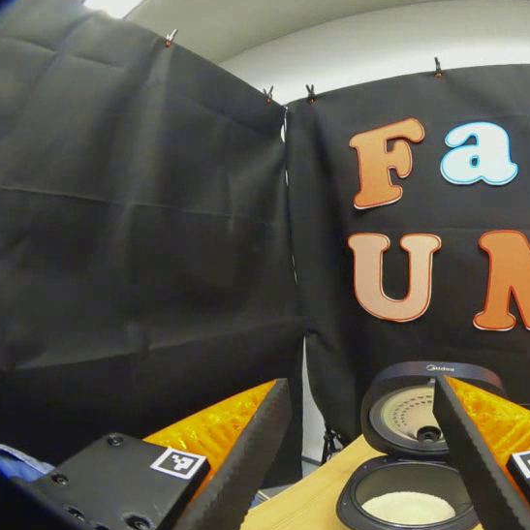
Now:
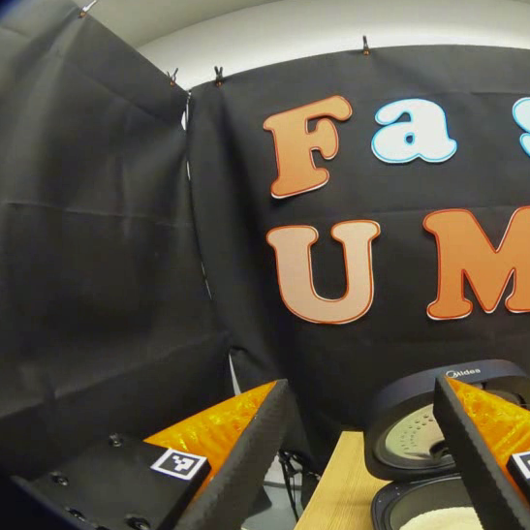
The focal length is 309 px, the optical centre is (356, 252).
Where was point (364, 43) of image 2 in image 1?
[437, 64]
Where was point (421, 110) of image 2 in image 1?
[487, 134]
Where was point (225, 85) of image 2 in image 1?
[317, 102]
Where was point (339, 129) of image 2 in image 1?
[413, 149]
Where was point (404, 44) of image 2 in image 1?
[474, 64]
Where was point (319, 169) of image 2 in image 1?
[394, 185]
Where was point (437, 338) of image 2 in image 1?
[480, 346]
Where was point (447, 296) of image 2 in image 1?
[493, 309]
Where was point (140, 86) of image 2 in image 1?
[239, 105]
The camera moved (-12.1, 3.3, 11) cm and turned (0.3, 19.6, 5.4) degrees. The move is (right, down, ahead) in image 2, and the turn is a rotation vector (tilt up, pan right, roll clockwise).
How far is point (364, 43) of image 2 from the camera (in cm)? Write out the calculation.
In image 1: (437, 64)
Lens distortion: too large to triangulate
Depth: about 83.4 cm
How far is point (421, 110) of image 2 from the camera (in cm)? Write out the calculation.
In image 1: (487, 134)
Lens distortion: too large to triangulate
Depth: about 78.8 cm
